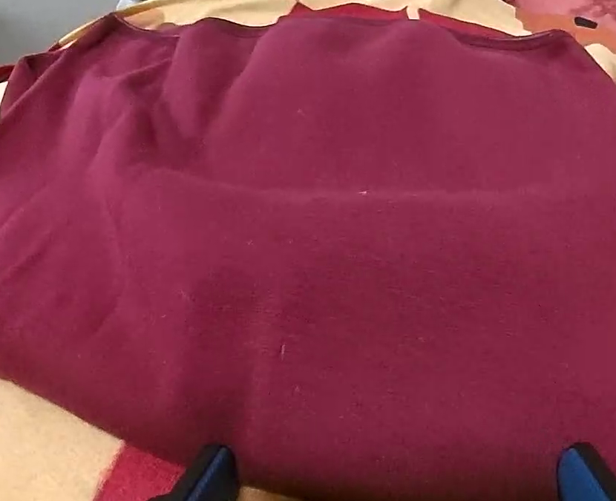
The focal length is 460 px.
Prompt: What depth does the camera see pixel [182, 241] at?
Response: 134 mm

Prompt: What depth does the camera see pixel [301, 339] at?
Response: 112 mm

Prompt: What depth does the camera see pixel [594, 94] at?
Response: 170 mm

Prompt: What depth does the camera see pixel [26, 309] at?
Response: 144 mm

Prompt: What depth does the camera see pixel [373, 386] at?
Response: 103 mm

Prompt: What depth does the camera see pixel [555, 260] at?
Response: 114 mm

